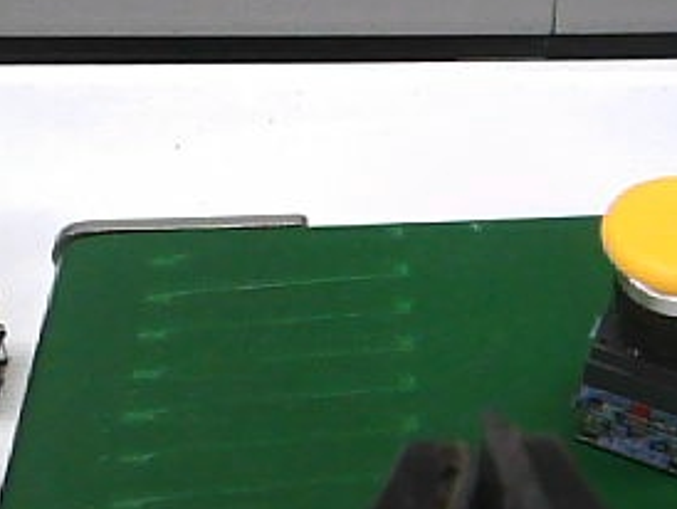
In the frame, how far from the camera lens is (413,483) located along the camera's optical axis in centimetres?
10.6

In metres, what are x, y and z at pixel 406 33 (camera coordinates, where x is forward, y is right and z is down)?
(0.572, 0.032, -0.105)

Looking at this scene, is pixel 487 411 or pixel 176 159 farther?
pixel 176 159

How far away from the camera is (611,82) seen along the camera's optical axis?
21.78 inches

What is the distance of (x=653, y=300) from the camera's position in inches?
10.94

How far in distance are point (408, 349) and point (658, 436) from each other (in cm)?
8.0

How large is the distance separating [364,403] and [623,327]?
8.3 cm

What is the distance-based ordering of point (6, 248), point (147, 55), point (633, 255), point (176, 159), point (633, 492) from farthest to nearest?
point (147, 55) → point (176, 159) → point (6, 248) → point (633, 492) → point (633, 255)

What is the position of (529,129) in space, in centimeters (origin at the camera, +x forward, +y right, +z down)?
(53.2, 8.5, -5.6)

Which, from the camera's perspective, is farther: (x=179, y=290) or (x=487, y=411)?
(x=179, y=290)

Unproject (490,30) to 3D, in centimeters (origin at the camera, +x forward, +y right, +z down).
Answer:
(56.8, 7.2, -10.6)

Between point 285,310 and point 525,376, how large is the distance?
0.248 ft

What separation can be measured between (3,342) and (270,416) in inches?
5.49

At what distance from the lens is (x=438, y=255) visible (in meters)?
0.381

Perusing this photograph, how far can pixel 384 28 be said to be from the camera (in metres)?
0.570

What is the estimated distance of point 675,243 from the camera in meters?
0.273

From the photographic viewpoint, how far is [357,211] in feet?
1.634

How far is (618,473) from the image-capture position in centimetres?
31.6

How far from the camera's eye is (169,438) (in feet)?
1.107

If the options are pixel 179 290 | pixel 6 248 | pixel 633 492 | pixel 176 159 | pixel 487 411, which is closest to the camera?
pixel 633 492

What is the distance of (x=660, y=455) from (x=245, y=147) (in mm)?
270

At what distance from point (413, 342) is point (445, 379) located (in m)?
0.017
